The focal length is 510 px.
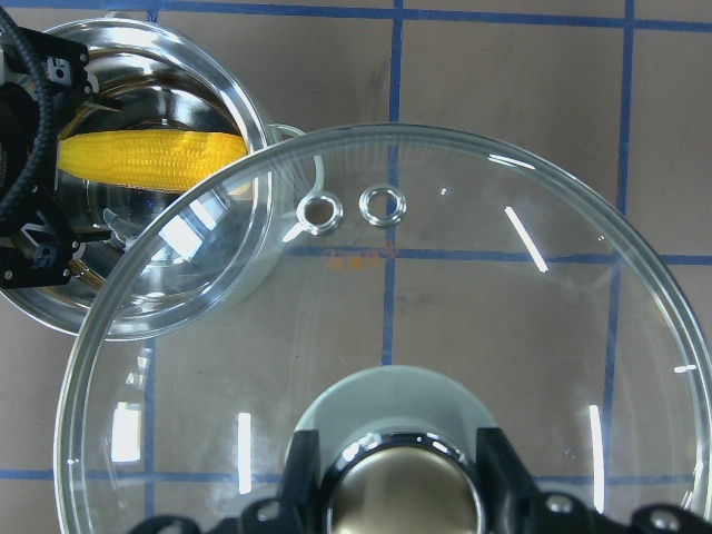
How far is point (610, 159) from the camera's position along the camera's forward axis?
521mm

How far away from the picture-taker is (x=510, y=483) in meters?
0.123

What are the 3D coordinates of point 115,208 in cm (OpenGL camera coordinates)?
(-22.8, 5.1, -47.4)

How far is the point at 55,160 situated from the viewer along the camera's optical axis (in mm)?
304

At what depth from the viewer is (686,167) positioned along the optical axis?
52.4 centimetres

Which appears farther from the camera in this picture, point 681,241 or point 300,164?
point 681,241

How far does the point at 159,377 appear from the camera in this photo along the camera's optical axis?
0.237m

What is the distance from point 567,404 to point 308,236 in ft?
1.177

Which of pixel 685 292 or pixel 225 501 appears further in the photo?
pixel 685 292

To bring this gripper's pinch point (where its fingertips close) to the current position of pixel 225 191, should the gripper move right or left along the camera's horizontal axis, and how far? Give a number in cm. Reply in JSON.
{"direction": "left", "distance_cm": 6.3}

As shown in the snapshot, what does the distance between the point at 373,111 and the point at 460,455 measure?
16.86 inches

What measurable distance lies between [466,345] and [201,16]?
1.365ft

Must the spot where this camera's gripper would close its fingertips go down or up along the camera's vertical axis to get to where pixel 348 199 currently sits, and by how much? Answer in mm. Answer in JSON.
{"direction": "up", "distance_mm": 87}

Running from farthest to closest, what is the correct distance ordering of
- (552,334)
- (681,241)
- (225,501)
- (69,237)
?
(681,241) → (552,334) → (69,237) → (225,501)

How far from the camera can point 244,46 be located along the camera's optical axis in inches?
19.90

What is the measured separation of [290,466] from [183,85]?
38.0cm

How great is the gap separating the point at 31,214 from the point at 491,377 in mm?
409

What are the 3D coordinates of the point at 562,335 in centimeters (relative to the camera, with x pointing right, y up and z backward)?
(18.8, -6.8, -48.5)

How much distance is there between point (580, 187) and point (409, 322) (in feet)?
1.062

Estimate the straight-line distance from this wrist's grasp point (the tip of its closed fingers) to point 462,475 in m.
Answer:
0.032

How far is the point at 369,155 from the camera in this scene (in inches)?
7.86

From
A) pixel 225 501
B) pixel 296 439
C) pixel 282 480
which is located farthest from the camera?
pixel 225 501

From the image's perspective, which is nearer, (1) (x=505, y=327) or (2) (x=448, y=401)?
(2) (x=448, y=401)

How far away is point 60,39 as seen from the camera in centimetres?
29.4

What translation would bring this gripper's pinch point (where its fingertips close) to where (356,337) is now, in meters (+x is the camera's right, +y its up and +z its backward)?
(-0.015, 0.004, -0.229)

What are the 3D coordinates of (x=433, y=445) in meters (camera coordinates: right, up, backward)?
(0.019, -0.048, -0.135)

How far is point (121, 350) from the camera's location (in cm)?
20.3
